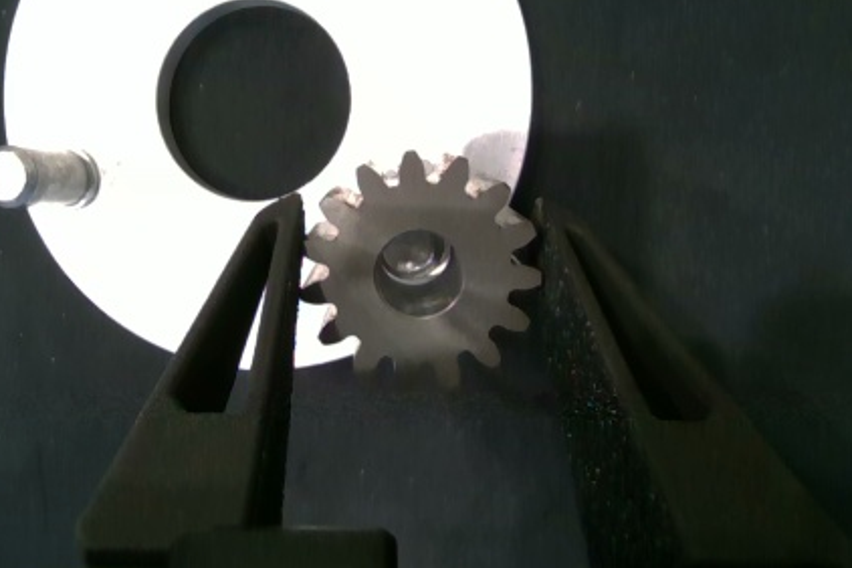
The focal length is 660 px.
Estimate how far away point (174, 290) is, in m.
0.17
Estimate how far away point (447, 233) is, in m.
0.11
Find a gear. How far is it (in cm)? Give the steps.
Location: (416, 277)
Edge pixels: (308, 248), (535, 285)
Apparent span = sqrt((535 - 308)^2 + (285 - 248)^2) = 230 px
Real span: about 4.0 cm
Distance from the camera = focal length * real span / apparent span = 660 * 4.0 / 230 = 11.5 cm
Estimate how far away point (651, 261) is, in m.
0.16
